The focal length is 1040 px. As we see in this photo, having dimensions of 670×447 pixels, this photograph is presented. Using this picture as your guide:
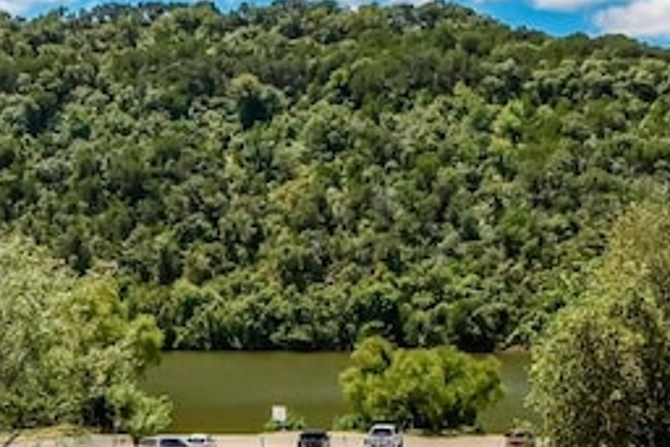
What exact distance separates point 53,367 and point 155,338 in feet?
147

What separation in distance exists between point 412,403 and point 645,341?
144ft

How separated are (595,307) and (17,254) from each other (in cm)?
1036

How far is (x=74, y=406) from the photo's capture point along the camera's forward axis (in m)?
17.5

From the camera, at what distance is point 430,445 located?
52814 millimetres

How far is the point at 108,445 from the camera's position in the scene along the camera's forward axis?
164 ft

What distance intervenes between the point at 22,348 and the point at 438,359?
158ft

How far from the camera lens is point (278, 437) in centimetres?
5286

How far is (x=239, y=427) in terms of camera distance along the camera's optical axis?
65.4 meters

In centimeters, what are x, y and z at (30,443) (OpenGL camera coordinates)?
(-632, -456, -2094)

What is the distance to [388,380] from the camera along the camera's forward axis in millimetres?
61868

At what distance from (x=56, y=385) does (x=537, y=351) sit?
29.6ft

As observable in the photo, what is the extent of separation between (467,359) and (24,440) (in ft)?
157

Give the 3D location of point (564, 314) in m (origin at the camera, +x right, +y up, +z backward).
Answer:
(4.27, -1.75, -19.78)

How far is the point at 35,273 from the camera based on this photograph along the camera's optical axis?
17.2 m

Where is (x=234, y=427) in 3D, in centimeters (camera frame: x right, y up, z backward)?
(-644, -1305, -6535)

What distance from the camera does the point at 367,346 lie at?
65059 millimetres

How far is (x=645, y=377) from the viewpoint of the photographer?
18.9 m
